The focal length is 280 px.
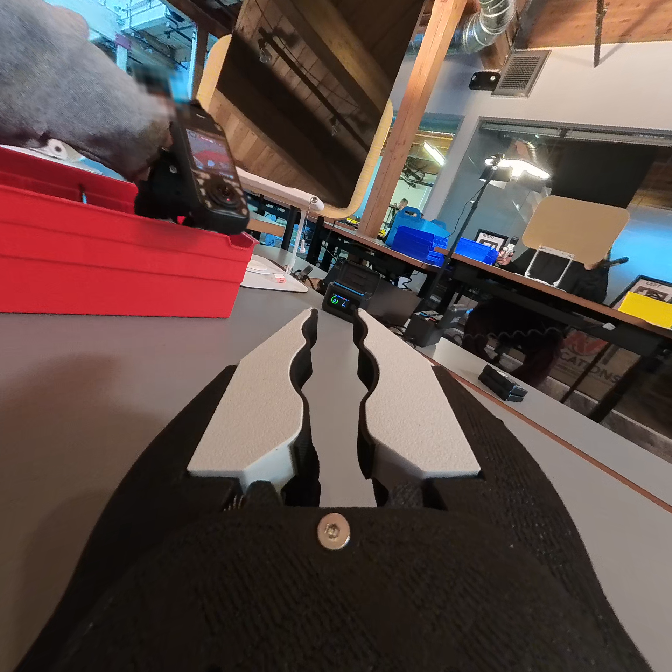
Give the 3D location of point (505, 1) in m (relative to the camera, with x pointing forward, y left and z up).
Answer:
(2.167, -1.301, 2.573)

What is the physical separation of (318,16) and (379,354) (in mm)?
674

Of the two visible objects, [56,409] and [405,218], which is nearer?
[56,409]

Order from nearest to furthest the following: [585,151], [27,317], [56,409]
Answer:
[56,409]
[27,317]
[585,151]

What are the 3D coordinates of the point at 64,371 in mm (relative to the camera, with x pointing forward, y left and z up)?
(200, 192, -25)

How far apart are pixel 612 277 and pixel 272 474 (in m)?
4.028

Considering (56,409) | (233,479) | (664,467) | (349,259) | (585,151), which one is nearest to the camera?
(233,479)

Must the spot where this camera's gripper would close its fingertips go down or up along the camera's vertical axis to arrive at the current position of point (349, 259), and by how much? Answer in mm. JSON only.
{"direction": "up", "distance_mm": 722}

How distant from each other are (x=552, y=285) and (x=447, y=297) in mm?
641

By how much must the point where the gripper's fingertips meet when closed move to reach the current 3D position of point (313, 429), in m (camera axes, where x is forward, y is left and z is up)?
(0.078, 0.018, -0.090)

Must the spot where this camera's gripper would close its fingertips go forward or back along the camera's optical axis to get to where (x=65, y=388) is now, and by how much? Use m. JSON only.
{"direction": "forward", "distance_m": 0.034}

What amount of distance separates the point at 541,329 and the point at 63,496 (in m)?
1.713

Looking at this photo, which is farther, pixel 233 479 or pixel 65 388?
pixel 65 388

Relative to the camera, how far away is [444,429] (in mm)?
73

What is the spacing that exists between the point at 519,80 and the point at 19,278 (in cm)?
453.9

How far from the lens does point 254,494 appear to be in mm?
59

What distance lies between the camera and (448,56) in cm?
350.7

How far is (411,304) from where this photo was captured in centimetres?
59.7

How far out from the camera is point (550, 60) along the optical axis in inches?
114.67

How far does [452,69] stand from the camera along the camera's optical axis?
3.497 metres

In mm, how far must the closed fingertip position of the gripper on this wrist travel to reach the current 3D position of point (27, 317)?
271

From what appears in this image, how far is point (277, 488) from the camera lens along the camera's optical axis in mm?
74

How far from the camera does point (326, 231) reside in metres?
2.253

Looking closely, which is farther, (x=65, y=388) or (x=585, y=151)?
(x=585, y=151)

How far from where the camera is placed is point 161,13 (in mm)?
4862

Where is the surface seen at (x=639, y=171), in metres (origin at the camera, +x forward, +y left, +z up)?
(1.057, -1.138, 0.616)

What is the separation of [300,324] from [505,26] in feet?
12.104
